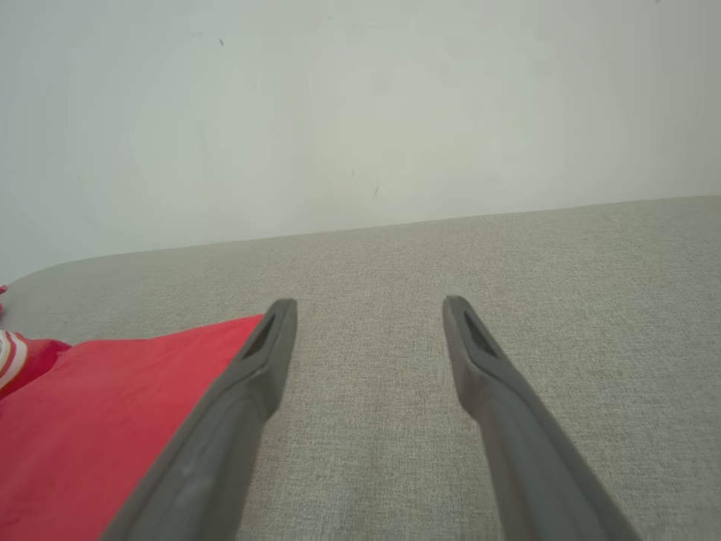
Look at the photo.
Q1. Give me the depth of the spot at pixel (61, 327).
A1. Seen from the camera, the spot at pixel (61, 327) lies at a depth of 0.362 m.

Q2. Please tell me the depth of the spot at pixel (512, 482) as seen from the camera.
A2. The distance from the camera to the spot at pixel (512, 482) comes out to 0.059 m.

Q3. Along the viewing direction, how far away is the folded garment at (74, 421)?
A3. The range from the camera to the folded garment at (74, 421) is 0.205 m.

